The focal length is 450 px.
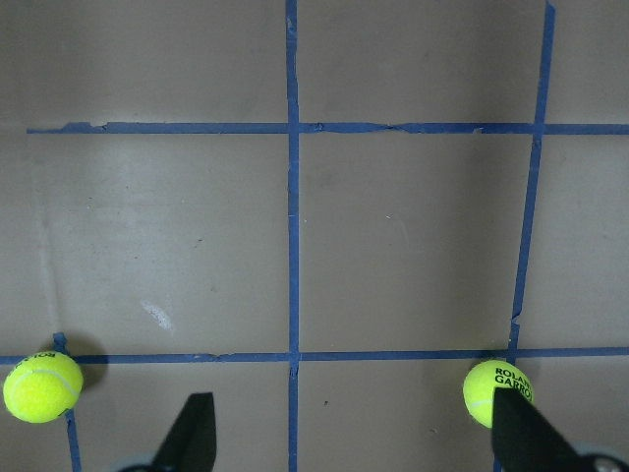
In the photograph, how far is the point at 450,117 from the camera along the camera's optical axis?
1.429 feet

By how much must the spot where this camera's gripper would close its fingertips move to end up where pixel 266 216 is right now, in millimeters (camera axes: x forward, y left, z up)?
(291, 64, 76)

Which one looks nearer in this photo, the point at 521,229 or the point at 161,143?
the point at 161,143

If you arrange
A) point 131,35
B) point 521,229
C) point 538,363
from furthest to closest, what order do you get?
point 538,363 > point 521,229 > point 131,35

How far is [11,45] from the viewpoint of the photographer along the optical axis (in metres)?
0.405

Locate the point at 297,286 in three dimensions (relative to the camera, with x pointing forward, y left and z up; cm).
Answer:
(46.9, 2.4, -5.6)

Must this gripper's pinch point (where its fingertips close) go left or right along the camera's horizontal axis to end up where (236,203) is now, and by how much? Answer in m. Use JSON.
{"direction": "left", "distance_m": 0.093}

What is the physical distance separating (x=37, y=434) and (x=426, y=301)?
45.0cm

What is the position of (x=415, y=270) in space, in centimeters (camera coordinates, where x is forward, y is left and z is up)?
(47.0, -9.8, -3.9)

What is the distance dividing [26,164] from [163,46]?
17.4 centimetres

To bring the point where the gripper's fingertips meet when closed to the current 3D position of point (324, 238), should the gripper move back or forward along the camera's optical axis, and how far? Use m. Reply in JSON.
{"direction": "forward", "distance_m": 0.299}

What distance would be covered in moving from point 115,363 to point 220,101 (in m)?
0.294

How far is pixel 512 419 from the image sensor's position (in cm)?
13.1

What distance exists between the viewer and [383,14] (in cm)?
41.2

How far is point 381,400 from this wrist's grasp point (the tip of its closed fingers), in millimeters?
372

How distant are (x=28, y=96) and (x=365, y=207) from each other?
331 mm

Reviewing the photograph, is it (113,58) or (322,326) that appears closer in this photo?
(113,58)

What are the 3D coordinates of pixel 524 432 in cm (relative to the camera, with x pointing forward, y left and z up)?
(12.3, -5.5, -5.4)

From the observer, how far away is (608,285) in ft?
1.584

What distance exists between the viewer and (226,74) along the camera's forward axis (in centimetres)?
41.8

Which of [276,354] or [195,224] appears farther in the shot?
[276,354]

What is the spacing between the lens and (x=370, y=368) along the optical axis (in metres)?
0.494

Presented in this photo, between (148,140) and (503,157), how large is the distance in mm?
343

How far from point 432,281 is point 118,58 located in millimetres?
372

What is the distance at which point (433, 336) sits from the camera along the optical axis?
0.488m

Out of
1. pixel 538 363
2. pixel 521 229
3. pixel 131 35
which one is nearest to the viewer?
pixel 131 35

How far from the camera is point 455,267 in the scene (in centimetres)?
47.1
